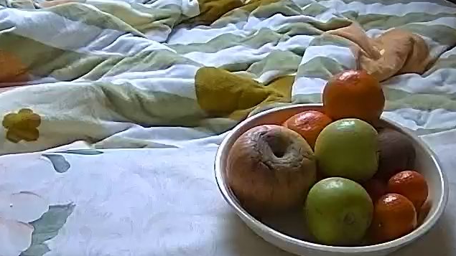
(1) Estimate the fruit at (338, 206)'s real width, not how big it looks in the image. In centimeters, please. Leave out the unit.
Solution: 5.1
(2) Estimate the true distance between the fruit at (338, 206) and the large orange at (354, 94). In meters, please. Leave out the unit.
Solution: 0.125
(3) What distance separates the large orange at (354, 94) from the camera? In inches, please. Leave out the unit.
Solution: 17.7
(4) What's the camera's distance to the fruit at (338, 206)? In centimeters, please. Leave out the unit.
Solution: 37.5
